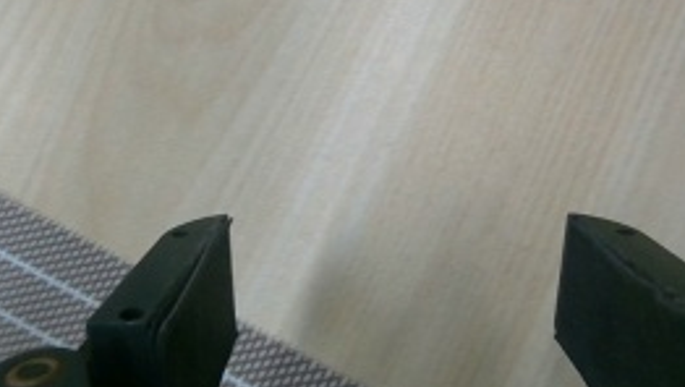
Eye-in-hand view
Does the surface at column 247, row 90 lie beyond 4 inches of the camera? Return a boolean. true
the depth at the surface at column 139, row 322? 2.6 inches
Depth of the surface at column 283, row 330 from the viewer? 5.2 inches
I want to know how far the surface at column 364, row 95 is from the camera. 5.5 inches
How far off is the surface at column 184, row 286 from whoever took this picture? 3.0 inches
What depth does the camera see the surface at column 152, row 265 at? 3.1 inches
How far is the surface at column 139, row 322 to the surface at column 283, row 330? 2.8 inches
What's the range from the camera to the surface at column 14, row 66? 6.3 inches
